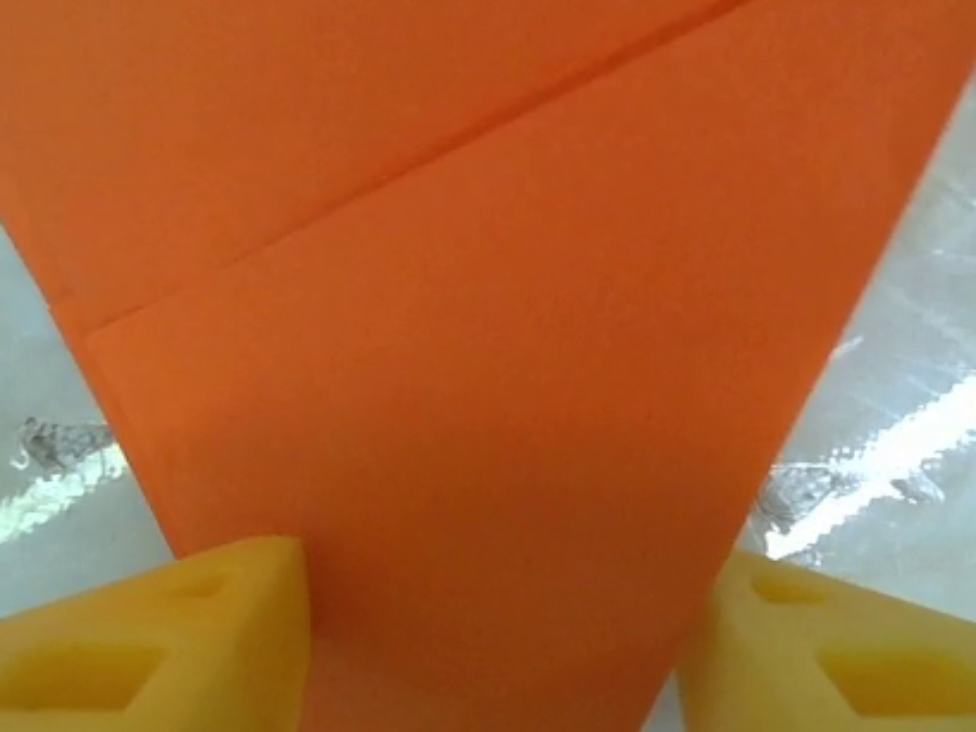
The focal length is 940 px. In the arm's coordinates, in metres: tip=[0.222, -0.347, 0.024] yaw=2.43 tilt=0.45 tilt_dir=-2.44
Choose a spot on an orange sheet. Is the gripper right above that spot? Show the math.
Orange sheet: at (530, 318)
Where the gripper would land: (493, 586)
Error right in the picture: about 0.002 m
Error up in the picture: about 0.028 m
Picture right, in the arm's axes = (cos(yaw), sin(yaw)) = (cos(2.43), sin(2.43)) = (-0.757, 0.653)
Picture up, in the arm's axes = (-sin(yaw), cos(yaw)) = (-0.653, -0.757)
Move = error right * picture right + error up * picture up = 0.002 * (-0.757, 0.653) + 0.028 * (-0.653, -0.757) = (-0.020, -0.020) m
New position = tip + move = (0.222, -0.347) + (-0.020, -0.020) = (0.202, -0.367) m
Distance to move = sqrt((-0.020)^2 + (-0.020)^2) = 0.028 m
Lined up (within 0.02 m)? 0.028 >= 0.02, so no
